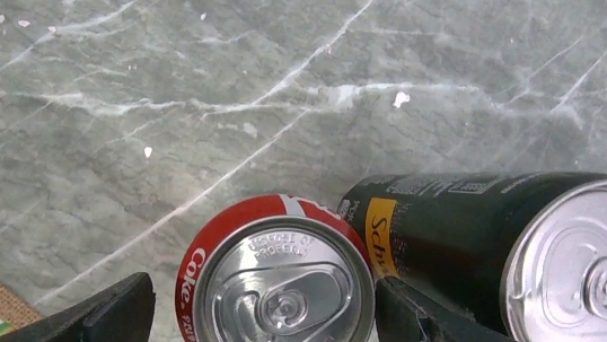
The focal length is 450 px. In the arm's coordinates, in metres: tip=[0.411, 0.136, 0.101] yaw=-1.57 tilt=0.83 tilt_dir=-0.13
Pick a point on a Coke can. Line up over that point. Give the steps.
Coke can: pixel (275, 294)
Going straight down, the gripper lands at: (271, 279)
Offset right in the picture ≈ -0.001 m
Offset up in the picture ≈ -0.001 m
Picture right, in the arm's axes = (cos(yaw), sin(yaw)) = (cos(-1.57), sin(-1.57)) = (0.001, -1.000)
Picture up, in the arm's axes = (-sin(yaw), cos(yaw)) = (1.000, 0.001)
Move = offset right × picture right + offset up × picture up = -0.001 × (0.001, -1.000) + (-0.001) × (1.000, 0.001) = (-0.001, 0.001) m
Target = tip + move = (0.411, 0.136) + (-0.001, 0.001) = (0.410, 0.137) m
Distance to move = √((-0.001)² + 0.001²) = 0.001 m
Lined up before the move (within 0.02 m)? 0.001 < 0.02, so yes
